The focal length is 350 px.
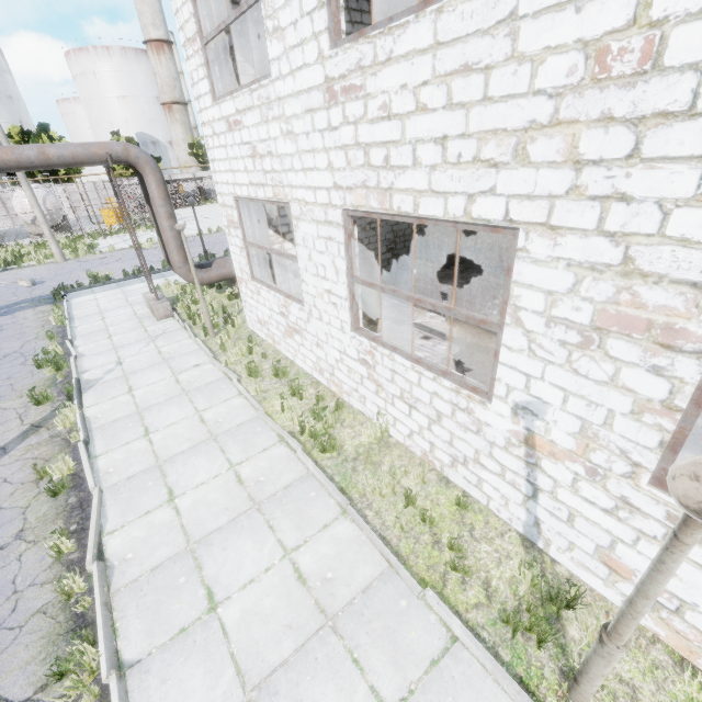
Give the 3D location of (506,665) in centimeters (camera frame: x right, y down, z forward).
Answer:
(158, 321, 358)

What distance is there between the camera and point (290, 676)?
3625 millimetres

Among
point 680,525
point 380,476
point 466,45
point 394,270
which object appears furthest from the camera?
point 394,270

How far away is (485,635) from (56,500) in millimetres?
6643

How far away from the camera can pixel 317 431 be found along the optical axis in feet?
21.3

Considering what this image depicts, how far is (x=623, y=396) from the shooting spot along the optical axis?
3137 mm

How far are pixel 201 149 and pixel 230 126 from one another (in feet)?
173

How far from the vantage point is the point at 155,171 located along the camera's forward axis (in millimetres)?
10695

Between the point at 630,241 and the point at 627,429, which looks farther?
the point at 627,429

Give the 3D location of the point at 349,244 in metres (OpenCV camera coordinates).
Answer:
(-0.03, -1.71, 5.62)

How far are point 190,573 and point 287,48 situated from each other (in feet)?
24.2

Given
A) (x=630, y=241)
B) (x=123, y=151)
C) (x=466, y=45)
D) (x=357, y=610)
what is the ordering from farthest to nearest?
(x=123, y=151) > (x=357, y=610) > (x=466, y=45) > (x=630, y=241)

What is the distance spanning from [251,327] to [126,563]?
7.20m

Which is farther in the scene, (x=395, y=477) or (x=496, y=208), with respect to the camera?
(x=395, y=477)

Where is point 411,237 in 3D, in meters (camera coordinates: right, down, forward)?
(2.42, -4.51, 13.93)

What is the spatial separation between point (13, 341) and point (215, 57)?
1093 cm

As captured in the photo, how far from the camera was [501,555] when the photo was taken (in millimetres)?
4527

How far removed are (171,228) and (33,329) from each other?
20.6ft

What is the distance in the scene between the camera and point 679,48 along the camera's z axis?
2.18 m

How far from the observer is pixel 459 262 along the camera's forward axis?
46.4 feet

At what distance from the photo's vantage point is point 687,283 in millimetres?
2533

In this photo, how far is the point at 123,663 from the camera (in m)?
3.82

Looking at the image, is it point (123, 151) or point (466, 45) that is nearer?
point (466, 45)
